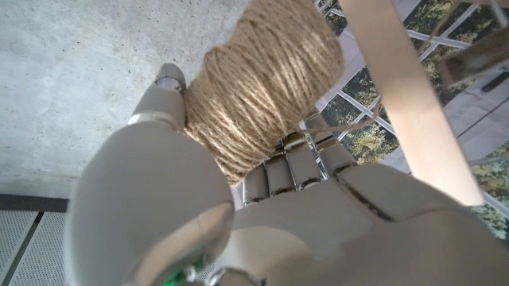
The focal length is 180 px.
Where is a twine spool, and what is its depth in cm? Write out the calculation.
Location: (267, 74)
Edges: (219, 46), (300, 119)
Size in the image = √((300 - 219)² + (119 - 46)²) = 109 px
True size ≈ 5.6 cm
Depth = focal length · true size / size in the image = 180 · 5.6 / 109 = 9.2 cm
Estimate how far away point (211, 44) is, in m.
0.801
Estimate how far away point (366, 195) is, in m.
0.063
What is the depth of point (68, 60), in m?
0.675
